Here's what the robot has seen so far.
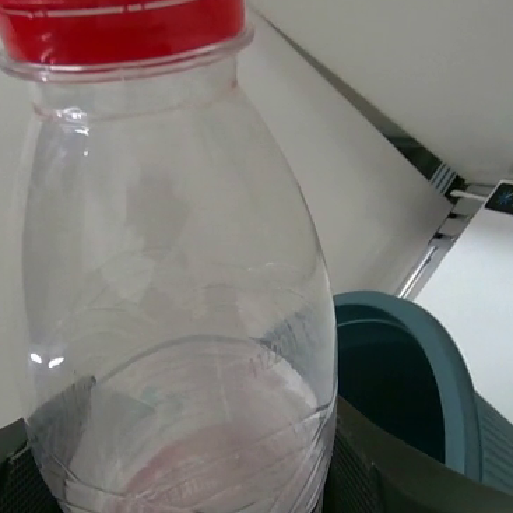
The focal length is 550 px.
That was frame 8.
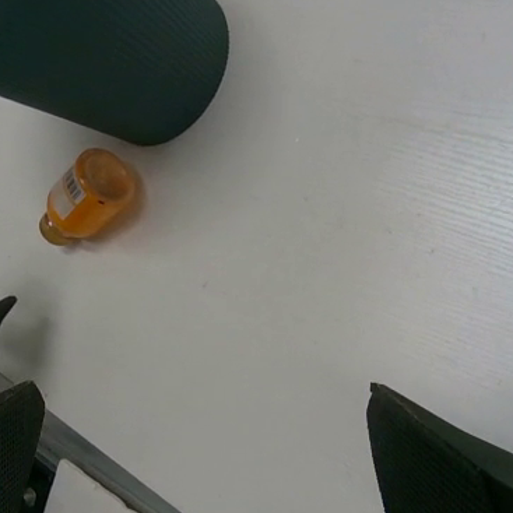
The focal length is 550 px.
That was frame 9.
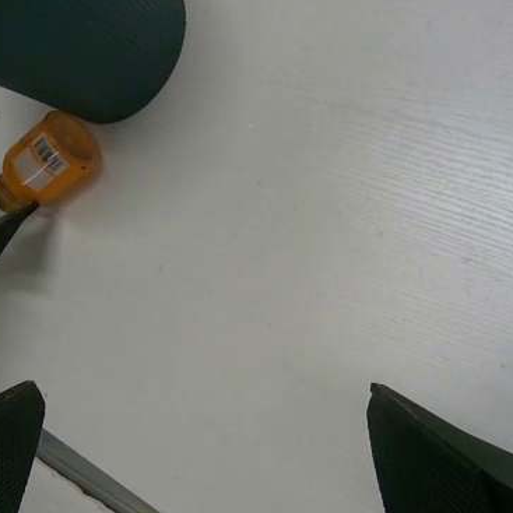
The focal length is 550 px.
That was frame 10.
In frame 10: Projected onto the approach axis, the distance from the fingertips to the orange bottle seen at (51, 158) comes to 369 millimeters.
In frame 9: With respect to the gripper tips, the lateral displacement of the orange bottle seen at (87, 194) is 127 millimeters to the left.
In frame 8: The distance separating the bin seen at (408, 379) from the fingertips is 215 millimeters.
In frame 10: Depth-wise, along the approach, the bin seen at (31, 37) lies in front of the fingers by 336 millimeters.
